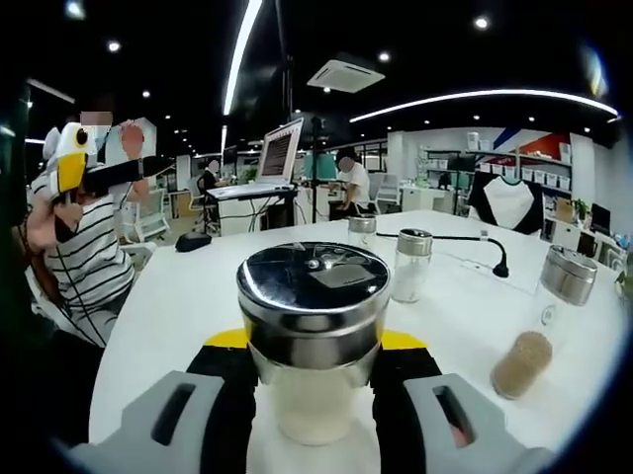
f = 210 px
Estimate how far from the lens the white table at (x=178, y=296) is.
242 millimetres from the camera.
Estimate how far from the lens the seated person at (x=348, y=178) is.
2286 millimetres from the camera.
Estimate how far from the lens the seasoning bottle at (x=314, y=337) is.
53 millimetres from the camera.
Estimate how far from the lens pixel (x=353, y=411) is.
107 millimetres from the camera.
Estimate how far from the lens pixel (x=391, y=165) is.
5442 millimetres from the camera.
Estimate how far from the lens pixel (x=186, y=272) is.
321 millimetres from the camera.
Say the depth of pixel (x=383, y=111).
Approximately 3815 millimetres.
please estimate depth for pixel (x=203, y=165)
About 4742 millimetres from the camera.
